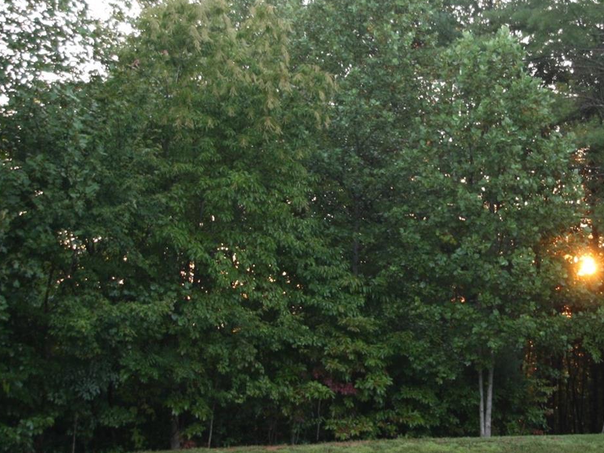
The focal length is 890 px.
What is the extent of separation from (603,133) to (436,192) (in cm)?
419

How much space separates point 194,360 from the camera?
1609 cm

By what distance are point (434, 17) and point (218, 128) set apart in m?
8.25

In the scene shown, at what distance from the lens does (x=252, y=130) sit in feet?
55.7

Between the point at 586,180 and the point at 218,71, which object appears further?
the point at 586,180

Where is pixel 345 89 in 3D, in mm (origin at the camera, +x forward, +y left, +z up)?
(20140, -987, 3108)

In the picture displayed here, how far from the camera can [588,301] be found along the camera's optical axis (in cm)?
1888

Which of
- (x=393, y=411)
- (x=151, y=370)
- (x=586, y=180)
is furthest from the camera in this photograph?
(x=586, y=180)

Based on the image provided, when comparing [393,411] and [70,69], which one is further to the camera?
[393,411]

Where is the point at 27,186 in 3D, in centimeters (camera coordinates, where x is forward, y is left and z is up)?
(1358, 391, 59)

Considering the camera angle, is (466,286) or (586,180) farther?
(586,180)

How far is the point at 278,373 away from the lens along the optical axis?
17.8 meters

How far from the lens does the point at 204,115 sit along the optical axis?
1653cm

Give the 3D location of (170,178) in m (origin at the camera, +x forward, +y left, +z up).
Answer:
(16.86, 2.38, 0.89)

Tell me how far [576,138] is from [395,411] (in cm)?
713

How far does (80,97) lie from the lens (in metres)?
14.8

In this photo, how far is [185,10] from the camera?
54.4ft

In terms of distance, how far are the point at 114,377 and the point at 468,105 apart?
29.3ft

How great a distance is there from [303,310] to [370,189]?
132 inches

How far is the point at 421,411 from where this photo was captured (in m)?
19.2

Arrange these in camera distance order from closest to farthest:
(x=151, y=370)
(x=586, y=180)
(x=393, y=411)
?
(x=151, y=370)
(x=393, y=411)
(x=586, y=180)

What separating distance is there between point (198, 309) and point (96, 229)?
225 centimetres

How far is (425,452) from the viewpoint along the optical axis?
12738 millimetres
